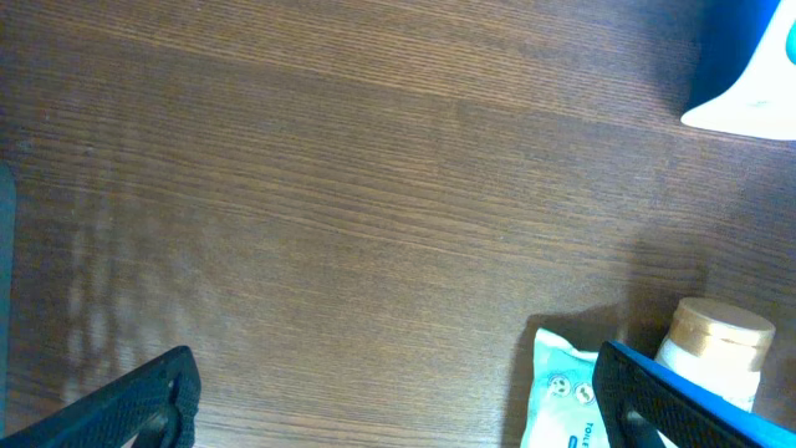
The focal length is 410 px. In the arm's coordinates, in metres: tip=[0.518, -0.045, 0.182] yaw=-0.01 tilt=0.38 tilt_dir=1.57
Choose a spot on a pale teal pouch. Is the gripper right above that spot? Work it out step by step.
Pale teal pouch: at (565, 421)
Spot straight below the gripper: (399, 251)
Error right in the picture ≈ 0.113 m
Error up in the picture ≈ -0.111 m
Picture right, in the arm's axes = (cos(yaw), sin(yaw)) = (cos(-0.01), sin(-0.01)) = (1.000, -0.010)
Picture up, in the arm's axes = (-sin(yaw), cos(yaw)) = (0.010, 1.000)
Move = error right × picture right + error up × picture up = 0.113 × (1.000, -0.010) + (-0.111) × (0.010, 1.000) = (0.112, -0.112) m
New position = tip + move = (0.518, -0.045) + (0.112, -0.112) = (0.630, -0.157) m
Distance to move = √(0.112² + (-0.112)²) = 0.158 m
Lined up (within 0.02 m)? 0.158 ≥ 0.02, so no
